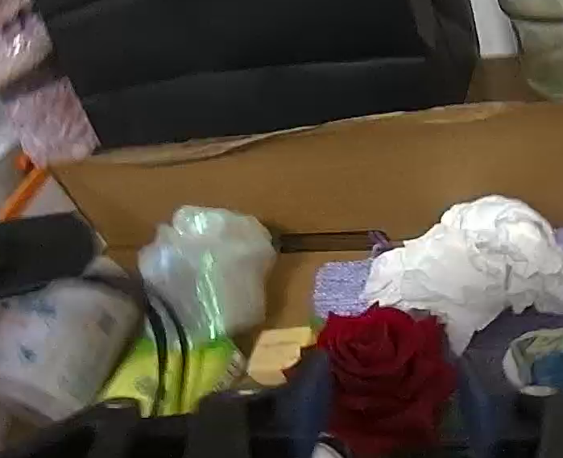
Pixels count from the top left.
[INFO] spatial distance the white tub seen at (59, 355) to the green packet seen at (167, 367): 5.5 cm
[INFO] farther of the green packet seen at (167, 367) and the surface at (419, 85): the surface at (419, 85)
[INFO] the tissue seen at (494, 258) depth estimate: 19.9 cm
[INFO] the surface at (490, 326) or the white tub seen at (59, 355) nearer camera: the surface at (490, 326)
